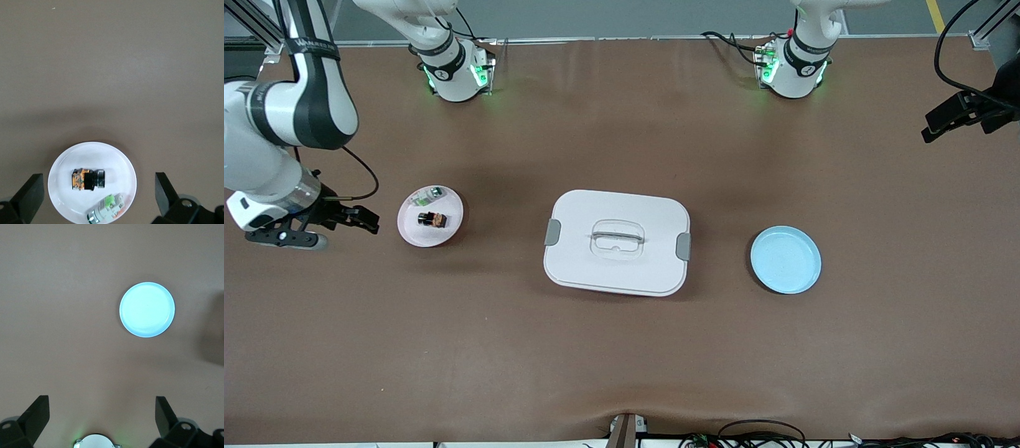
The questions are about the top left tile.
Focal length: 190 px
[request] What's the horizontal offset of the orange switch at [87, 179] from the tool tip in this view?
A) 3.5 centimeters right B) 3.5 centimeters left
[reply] B
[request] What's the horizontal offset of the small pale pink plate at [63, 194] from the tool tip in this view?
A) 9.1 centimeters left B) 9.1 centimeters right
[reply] A
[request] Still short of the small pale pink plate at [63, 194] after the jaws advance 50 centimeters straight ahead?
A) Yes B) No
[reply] B
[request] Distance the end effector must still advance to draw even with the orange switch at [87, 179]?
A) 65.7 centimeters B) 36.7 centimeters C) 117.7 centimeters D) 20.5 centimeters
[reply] D
